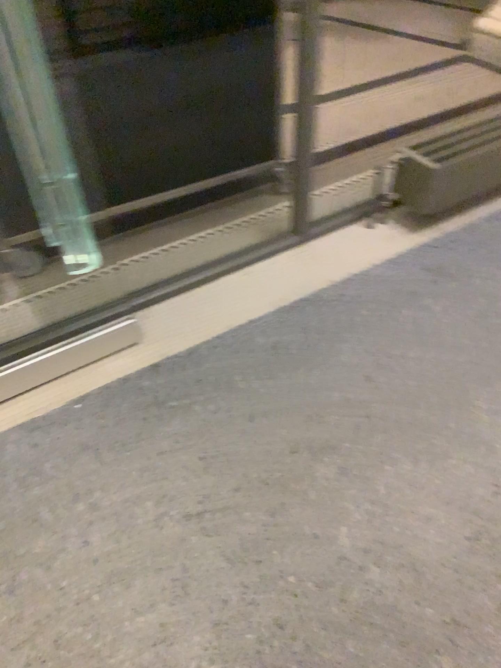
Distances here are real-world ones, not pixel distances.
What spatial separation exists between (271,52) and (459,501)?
1.66 meters

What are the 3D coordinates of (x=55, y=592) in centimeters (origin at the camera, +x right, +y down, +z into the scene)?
(-46, 62, 129)

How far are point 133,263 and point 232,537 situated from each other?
1222mm

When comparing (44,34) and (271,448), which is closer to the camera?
(271,448)

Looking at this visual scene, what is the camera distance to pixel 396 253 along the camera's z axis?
2.18 m

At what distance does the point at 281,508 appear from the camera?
1.43 m

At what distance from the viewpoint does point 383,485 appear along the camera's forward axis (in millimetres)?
1459

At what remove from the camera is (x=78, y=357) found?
5.78 feet

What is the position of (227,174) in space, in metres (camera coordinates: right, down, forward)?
(-0.09, -0.64, 2.31)

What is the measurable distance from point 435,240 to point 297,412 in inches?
41.0

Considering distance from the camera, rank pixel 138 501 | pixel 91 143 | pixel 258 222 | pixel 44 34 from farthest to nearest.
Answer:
pixel 258 222 → pixel 91 143 → pixel 44 34 → pixel 138 501

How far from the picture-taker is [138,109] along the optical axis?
1973 mm

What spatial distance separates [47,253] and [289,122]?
1138mm

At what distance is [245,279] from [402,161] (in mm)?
1032

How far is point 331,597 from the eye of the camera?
1263mm

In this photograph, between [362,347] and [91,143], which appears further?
[91,143]

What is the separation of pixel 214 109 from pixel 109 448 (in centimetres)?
131

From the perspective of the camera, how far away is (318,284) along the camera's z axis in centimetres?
206

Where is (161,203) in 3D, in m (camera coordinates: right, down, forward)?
(-0.39, -0.55, 2.46)

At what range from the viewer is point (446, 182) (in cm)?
213

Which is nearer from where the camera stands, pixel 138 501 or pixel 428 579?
pixel 428 579

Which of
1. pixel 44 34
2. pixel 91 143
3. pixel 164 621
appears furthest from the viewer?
pixel 91 143

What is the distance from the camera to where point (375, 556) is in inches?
52.2
